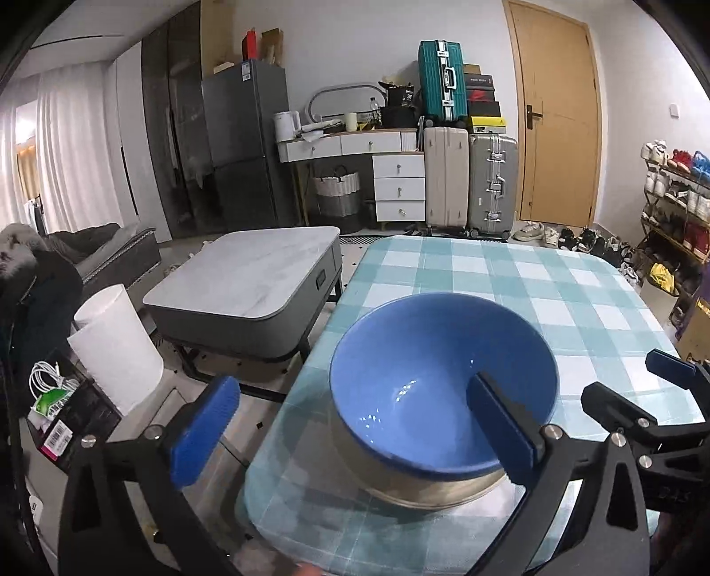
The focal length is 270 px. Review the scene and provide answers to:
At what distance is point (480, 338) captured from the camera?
0.23m

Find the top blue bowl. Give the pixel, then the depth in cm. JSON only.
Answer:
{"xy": [426, 377], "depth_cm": 24.4}

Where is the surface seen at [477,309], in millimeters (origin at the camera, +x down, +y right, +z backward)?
(14, 114, -233)

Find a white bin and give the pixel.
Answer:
(116, 346)

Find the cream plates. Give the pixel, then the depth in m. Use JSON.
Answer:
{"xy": [435, 490], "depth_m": 0.175}

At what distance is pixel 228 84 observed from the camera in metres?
1.39

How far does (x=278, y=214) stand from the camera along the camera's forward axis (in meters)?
1.96

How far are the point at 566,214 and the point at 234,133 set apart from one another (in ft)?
9.58

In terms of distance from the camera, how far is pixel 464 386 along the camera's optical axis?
233mm

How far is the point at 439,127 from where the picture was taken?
4.677ft

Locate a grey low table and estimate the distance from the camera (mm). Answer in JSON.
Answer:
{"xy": [249, 279], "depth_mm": 765}

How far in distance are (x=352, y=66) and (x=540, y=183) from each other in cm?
185.5

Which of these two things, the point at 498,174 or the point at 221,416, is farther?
the point at 498,174

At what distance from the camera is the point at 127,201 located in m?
2.07

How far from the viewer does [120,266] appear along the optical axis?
101.6cm

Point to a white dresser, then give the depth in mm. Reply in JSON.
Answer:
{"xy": [395, 186], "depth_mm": 1722}

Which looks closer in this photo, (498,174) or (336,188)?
(498,174)

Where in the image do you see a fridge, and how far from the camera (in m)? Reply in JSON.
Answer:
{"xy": [244, 133], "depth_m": 1.616}

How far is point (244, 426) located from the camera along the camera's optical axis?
0.72 meters

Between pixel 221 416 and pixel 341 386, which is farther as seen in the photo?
pixel 341 386

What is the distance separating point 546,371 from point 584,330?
295mm

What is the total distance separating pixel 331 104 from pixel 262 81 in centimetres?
59.9

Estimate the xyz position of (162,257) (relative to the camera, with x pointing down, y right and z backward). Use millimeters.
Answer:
(-232, -1206, -1410)
